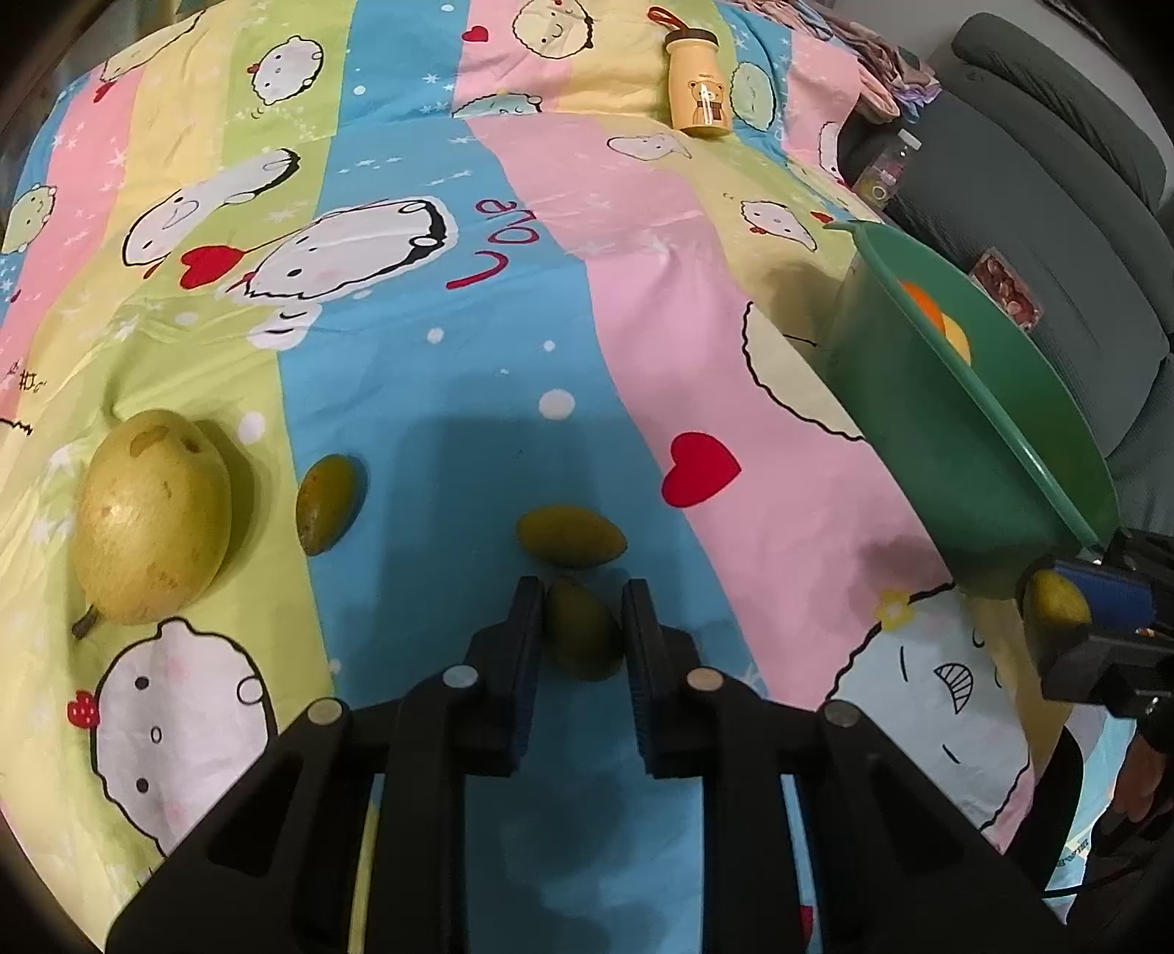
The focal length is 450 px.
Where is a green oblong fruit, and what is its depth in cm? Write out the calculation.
Pixel: (564, 534)
Edge pixels: (516, 536), (624, 536)
Size in pixels = 624 − 516 = 108 px
Real size ≈ 3.1 cm
Distance from the camera = focal length × real size ÷ size in pixels = 450 × 3.1 ÷ 108 = 12.9 cm
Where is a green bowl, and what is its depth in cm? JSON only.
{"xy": [915, 405], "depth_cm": 12.1}
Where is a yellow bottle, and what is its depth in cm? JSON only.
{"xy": [698, 100], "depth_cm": 34.5}
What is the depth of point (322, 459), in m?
0.122
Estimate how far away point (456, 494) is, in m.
0.139
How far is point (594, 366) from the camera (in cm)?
16.7
